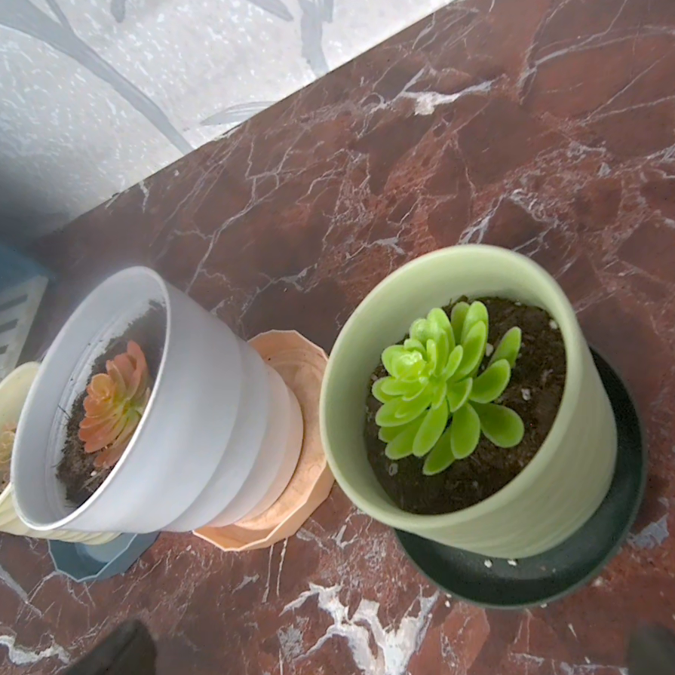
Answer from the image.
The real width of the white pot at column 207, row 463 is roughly 0.15 metres.
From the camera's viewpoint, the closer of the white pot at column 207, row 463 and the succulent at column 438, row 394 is the succulent.
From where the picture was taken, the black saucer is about 0.24 metres away.
